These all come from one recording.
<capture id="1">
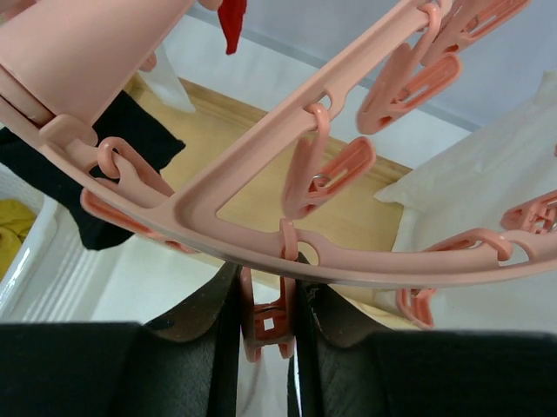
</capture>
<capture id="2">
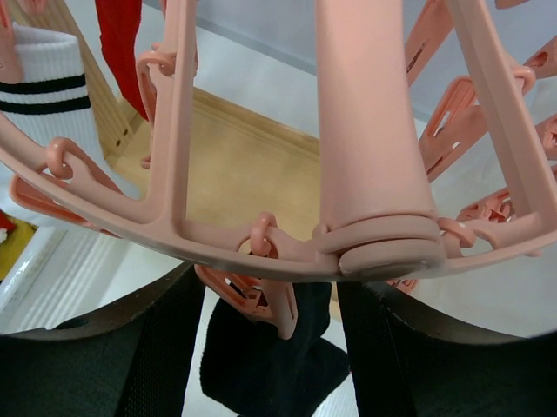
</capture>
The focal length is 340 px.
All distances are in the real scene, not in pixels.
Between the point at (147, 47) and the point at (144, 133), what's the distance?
About 18.1 cm.

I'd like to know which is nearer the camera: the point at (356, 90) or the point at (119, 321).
The point at (119, 321).

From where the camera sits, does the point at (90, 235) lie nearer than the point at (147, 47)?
Yep.

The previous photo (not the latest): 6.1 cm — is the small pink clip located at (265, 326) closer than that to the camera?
Nope.

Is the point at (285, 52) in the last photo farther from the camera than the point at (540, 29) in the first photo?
Yep.

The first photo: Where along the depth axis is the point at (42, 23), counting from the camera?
About 9.5 cm.

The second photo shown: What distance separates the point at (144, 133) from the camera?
About 54.7 cm.

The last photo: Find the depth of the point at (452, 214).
About 41.9 cm.

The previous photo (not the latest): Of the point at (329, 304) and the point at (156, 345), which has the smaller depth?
The point at (156, 345).

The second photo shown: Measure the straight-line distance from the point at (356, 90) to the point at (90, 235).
About 49.6 cm.

